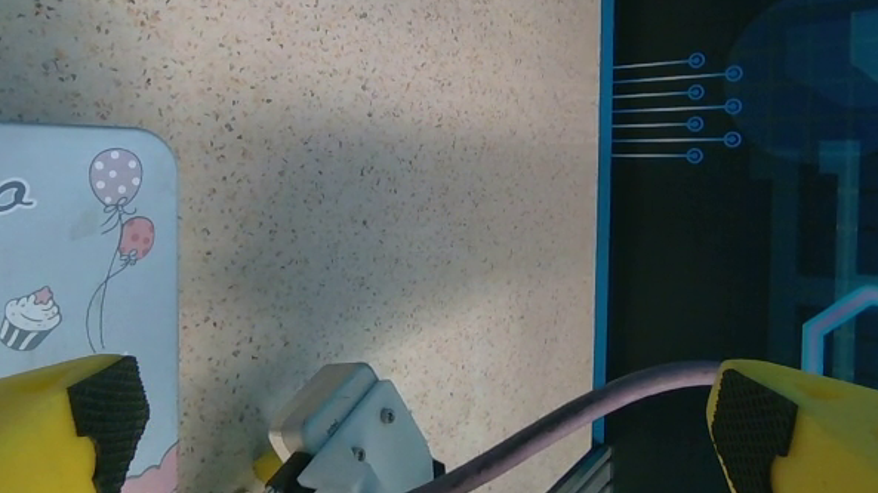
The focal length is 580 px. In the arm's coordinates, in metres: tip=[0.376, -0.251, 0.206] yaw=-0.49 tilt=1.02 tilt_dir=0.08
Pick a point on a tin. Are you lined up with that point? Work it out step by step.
Tin: pixel (45, 250)
Spot straight below the gripper: (91, 296)
Gap right in the image ≈ -0.012 m
Gap up in the image ≈ 0.014 m
Image right, in the arm's axes = (cos(yaw), sin(yaw)) = (cos(-0.49), sin(-0.49)) = (0.882, -0.471)
Image up, in the arm's axes = (-sin(yaw), cos(yaw)) = (0.471, 0.882)
Move = gap right × image right + gap up × image up = -0.012 × (0.882, -0.471) + 0.014 × (0.471, 0.882) = (-0.004, 0.018) m
Goal = tip + move = (0.376, -0.251) + (-0.004, 0.018) = (0.372, -0.233) m
Length of the move = √((-0.004)² + 0.018²) = 0.018 m
Lined up (within 0.02 m)? 0.018 < 0.02, so yes
